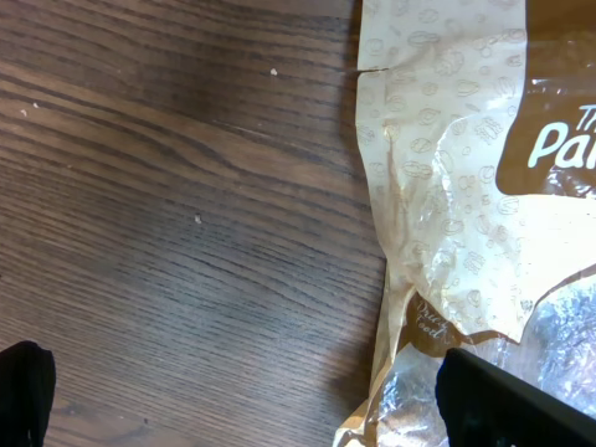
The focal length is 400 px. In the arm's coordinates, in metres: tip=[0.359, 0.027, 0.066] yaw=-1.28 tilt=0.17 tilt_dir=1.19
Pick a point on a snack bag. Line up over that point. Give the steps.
Snack bag: at (497, 112)
Going straight down, the gripper lands at: (263, 247)
Error right in the picture ≈ 0.066 m
Error up in the picture ≈ 0.056 m
Picture right, in the arm's axes = (cos(yaw), sin(yaw)) = (cos(-1.28), sin(-1.28)) = (0.287, -0.958)
Picture up, in the arm's axes = (-sin(yaw), cos(yaw)) = (0.958, 0.287)
Move = error right * picture right + error up * picture up = 0.066 * (0.287, -0.958) + 0.056 * (0.958, 0.287) = (0.073, -0.047) m
Target = tip + move = (0.359, 0.027) + (0.073, -0.047) = (0.432, -0.020) m
Length of the move = sqrt(0.073^2 + (-0.047)^2) = 0.087 m
Already lined up (within 0.02 m)? 0.087 >= 0.02, so no
